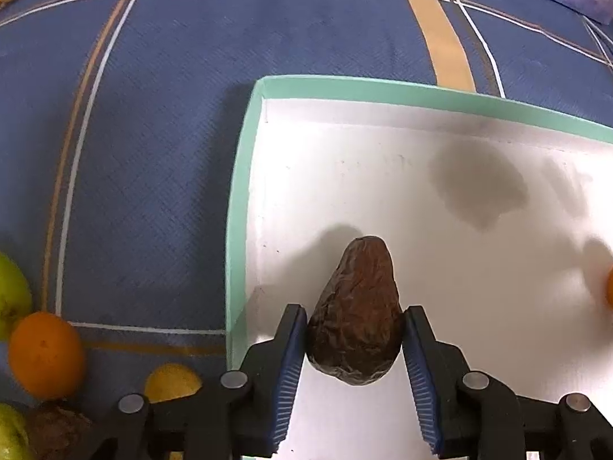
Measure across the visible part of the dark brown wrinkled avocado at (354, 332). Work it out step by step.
Actual size ≈ 4.8 cm
Edges: (332, 377), (391, 259)
Size in pixels = √((391 − 332)² + (377 − 259)²) = 132 px
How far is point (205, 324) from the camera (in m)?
0.126
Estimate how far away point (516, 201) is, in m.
0.171
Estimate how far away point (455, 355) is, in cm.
9.5
